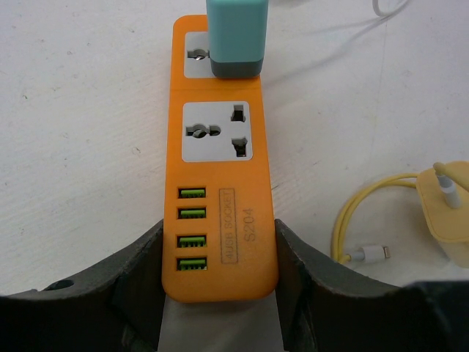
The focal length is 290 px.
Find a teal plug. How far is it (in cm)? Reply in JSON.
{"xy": [237, 21], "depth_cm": 12.3}
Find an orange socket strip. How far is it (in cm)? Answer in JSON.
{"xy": [225, 262], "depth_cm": 11.7}
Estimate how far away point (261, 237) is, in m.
0.12
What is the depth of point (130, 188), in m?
0.16
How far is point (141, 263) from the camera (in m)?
0.10
